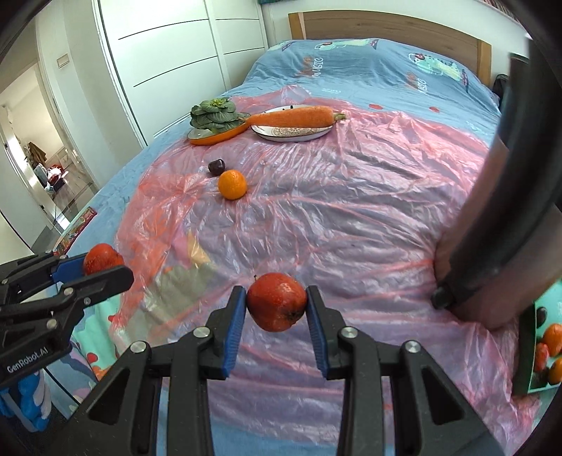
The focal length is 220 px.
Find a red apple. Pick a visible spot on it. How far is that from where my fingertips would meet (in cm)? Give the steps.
Where the fingertips would meet: at (276, 295), depth ≈ 12.9 cm
Red apple: at (276, 300), depth ≈ 10.5 cm
Forward = object depth − fingertip depth = 10.5 − 12.9 = -2.4 cm
Right of the fingertips ≈ 0.0 cm
Down from the fingertips ≈ -0.4 cm
Straight-line distance = √(forward² + right² + down²) = √((-2.4)² + 0.0² + (-0.4)²) = 2.4 cm
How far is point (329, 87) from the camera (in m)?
0.65
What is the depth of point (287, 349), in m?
0.16
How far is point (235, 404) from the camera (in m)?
0.14
